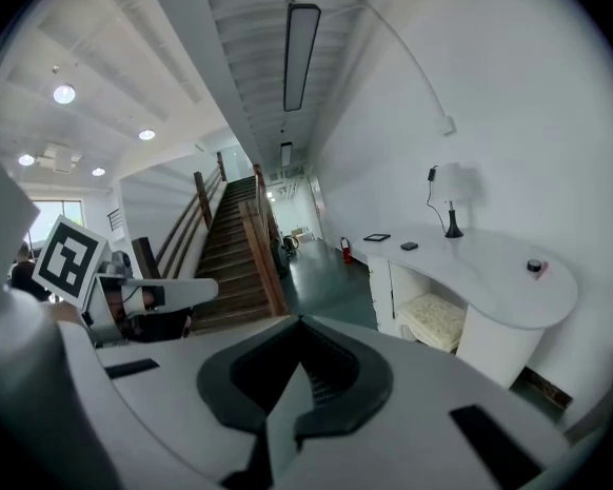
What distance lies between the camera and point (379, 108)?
0.999m

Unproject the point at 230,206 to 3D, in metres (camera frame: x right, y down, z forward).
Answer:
(-1.927, -0.976, 3.719)

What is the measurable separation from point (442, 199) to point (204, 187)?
4.440 meters

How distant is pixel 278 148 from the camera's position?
10.577ft

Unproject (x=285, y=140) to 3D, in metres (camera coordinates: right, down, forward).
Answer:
(-0.431, -2.202, 2.975)

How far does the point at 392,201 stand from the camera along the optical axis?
4.330ft

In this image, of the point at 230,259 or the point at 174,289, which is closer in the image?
the point at 174,289

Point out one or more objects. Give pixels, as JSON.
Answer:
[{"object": "desk", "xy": [496, 274]}]

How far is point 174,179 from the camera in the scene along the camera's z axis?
236.3cm

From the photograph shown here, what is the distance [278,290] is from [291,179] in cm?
420.1

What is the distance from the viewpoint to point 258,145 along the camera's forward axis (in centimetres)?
285.3

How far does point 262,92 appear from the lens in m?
1.434

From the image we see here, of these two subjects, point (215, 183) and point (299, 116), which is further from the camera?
point (215, 183)

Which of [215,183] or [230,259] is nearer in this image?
[230,259]

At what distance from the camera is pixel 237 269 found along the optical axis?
227.5 centimetres

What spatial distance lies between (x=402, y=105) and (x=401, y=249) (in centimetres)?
100.3

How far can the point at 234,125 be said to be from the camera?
1707 millimetres

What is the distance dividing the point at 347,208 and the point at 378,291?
1.675 meters
